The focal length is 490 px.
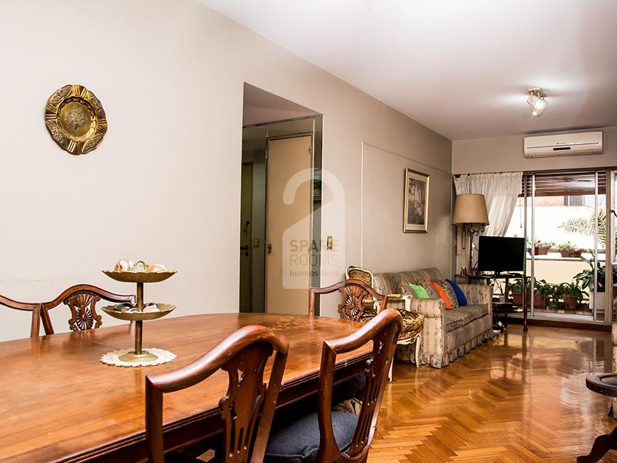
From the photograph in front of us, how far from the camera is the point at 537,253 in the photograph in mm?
7502

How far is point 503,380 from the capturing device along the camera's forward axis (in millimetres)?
4316

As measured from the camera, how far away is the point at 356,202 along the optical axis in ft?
16.9

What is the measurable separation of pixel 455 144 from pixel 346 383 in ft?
21.7

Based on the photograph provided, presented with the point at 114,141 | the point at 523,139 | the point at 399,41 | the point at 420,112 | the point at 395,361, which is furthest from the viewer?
the point at 523,139

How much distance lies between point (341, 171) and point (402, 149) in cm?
157

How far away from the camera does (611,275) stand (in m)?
6.91

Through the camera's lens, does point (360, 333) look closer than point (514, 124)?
Yes

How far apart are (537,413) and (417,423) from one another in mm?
922

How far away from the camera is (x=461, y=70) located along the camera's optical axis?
4.64m

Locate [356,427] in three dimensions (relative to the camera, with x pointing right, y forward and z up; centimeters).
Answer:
(16, 161, -65)

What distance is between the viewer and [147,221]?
303 centimetres

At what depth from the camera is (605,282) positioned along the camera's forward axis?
699 cm

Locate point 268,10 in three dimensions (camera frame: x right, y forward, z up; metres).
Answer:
(-0.29, 3.48, 1.58)

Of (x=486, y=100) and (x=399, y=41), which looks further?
(x=486, y=100)

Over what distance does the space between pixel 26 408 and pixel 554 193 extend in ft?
25.5

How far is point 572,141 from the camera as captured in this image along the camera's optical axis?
677 cm

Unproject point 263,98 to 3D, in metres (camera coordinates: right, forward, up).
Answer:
(-0.39, 4.24, 1.16)

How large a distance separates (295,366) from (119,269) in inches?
25.3

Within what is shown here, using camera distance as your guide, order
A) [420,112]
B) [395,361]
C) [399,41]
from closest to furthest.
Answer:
[399,41] → [395,361] → [420,112]

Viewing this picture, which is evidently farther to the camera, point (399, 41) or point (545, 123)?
point (545, 123)

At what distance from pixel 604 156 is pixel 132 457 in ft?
25.0

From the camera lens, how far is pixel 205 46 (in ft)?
11.2
